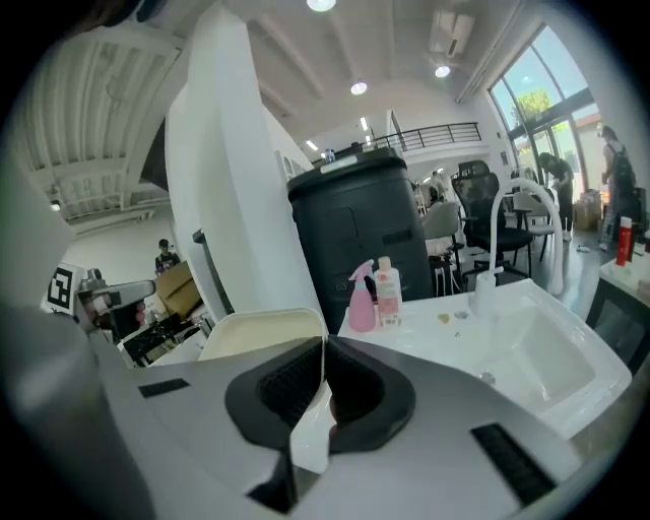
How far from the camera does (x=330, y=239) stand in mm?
609

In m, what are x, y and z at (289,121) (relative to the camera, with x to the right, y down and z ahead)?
(-1.176, -4.447, 3.827)

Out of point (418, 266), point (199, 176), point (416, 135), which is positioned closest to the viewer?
point (199, 176)

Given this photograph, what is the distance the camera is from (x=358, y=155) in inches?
17.46

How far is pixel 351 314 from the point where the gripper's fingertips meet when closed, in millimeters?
371

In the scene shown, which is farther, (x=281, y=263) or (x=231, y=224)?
(x=281, y=263)

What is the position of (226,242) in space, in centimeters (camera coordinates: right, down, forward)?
(-28.2, -5.3, 38.9)

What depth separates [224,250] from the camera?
0.401m

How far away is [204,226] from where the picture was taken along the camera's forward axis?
0.405 metres

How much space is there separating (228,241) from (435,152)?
627.4 cm

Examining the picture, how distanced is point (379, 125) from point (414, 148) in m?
1.534

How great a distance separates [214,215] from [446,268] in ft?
4.083

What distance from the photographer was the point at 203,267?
991 millimetres

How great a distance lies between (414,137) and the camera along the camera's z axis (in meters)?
4.004

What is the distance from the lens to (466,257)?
1.222 meters

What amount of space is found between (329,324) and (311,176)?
64.2 centimetres

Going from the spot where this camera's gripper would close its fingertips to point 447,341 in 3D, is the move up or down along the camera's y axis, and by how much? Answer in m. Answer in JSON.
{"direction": "down", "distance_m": 0.150}

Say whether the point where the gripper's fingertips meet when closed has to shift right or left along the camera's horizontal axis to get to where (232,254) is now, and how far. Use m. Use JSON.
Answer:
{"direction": "left", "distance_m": 0.262}

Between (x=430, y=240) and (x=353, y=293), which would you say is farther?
(x=430, y=240)

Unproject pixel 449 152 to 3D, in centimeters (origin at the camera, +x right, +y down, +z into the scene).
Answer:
(406.3, -359.4, 365.8)

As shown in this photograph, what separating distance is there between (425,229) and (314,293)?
975mm

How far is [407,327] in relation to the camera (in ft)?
1.284

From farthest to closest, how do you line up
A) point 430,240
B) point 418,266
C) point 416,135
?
point 416,135
point 430,240
point 418,266

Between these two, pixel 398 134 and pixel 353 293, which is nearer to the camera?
pixel 353 293

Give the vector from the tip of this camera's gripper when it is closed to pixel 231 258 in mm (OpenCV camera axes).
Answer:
(-270, -60, 296)

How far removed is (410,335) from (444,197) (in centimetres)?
472.6

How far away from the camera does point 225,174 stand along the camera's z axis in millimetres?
324
